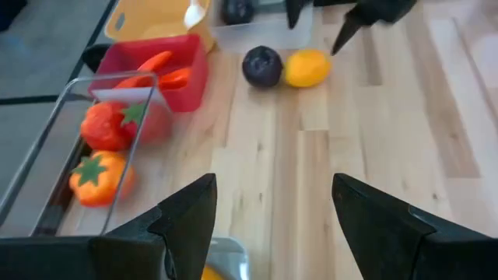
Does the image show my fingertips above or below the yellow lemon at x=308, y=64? below
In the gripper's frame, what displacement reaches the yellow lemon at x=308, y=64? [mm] 76 to the right, 36 up, 306 forward
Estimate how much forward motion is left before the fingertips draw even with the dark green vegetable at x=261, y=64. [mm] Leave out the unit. 318
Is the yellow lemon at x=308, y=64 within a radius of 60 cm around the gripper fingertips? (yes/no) yes
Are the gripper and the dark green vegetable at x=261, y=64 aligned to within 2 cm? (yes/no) no
